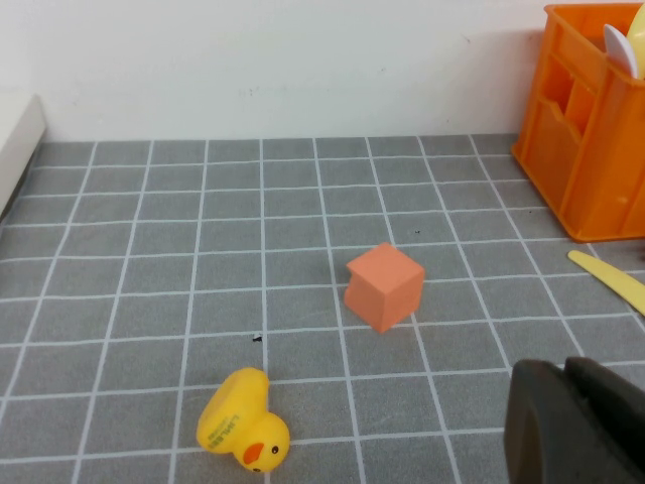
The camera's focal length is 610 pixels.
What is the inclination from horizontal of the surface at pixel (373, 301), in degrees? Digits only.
89
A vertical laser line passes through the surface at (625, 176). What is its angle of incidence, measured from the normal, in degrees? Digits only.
88
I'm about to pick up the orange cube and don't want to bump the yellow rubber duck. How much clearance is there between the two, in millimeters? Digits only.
92
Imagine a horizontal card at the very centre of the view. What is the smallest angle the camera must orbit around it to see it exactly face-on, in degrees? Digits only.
51
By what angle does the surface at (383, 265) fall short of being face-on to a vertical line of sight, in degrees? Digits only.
1
